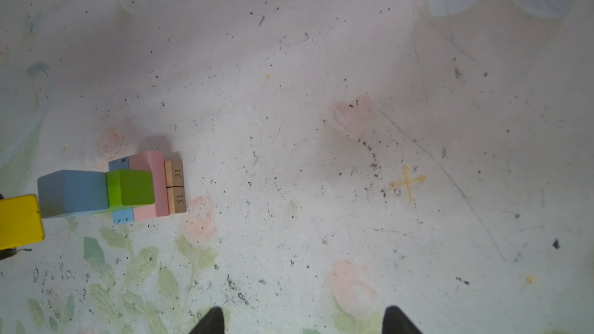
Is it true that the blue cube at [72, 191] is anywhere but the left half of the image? no
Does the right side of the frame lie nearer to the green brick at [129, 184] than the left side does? no
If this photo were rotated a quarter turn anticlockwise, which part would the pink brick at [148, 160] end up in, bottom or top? bottom
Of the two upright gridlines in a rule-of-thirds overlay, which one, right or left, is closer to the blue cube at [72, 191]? left
